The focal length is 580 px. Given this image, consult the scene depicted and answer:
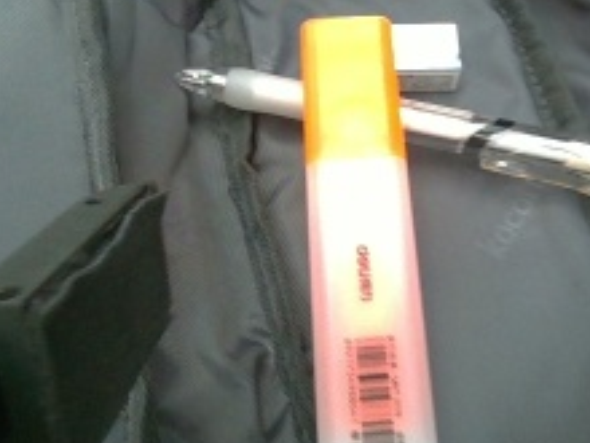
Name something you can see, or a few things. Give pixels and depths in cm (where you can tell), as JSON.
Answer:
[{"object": "clear pen", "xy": [441, 130]}, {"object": "orange-capped translucent highlighter", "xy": [371, 291], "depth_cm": 12.6}]

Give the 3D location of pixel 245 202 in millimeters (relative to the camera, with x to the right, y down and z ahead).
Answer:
(-13, -5, 164)

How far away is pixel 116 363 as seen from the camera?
0.282 feet

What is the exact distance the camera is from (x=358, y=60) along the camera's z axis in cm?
14.6

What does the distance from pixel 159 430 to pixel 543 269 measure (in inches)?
4.06

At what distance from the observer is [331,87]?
0.474 feet

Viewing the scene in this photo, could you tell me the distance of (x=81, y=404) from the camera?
78 millimetres

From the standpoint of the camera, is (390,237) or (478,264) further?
(478,264)

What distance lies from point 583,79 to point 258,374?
0.127 metres

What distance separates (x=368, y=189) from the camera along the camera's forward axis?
13.4 cm

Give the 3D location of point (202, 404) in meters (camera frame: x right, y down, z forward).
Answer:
(-0.021, 0.041, 0.135)

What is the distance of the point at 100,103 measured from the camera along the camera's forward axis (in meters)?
0.144

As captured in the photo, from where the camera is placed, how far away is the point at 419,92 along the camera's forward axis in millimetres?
175

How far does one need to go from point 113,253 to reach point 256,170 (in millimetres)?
88

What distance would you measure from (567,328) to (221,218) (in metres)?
0.097

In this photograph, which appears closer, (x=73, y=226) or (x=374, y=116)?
(x=73, y=226)

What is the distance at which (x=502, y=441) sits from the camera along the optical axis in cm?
13.4

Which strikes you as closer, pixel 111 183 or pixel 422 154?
pixel 111 183
